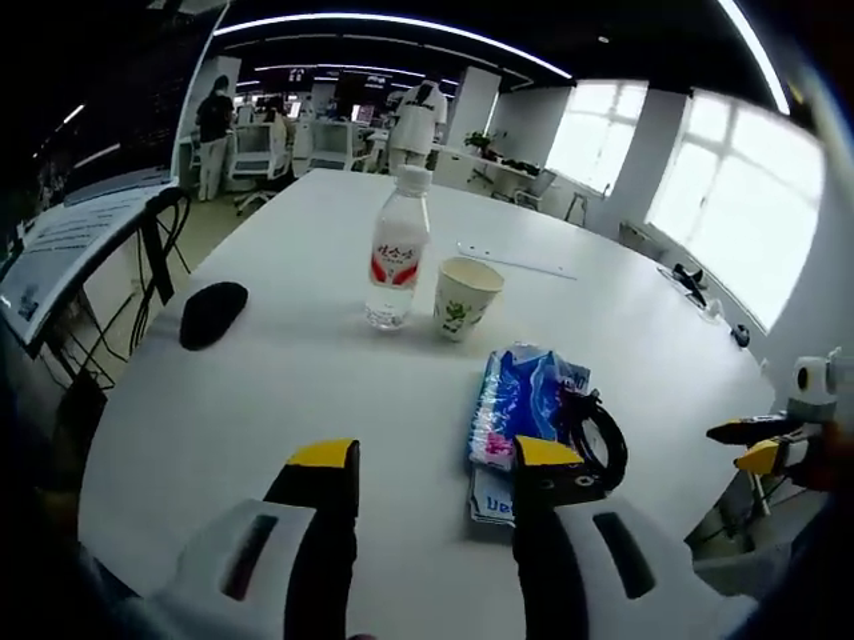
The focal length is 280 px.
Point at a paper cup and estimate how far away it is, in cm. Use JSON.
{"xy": [467, 310], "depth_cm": 29.6}
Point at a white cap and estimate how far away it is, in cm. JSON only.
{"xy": [414, 179], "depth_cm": 22.5}
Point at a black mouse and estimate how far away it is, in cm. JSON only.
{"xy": [211, 307], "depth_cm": 23.5}
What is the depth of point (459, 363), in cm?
30.4
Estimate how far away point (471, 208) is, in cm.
82.9
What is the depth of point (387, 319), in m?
0.307
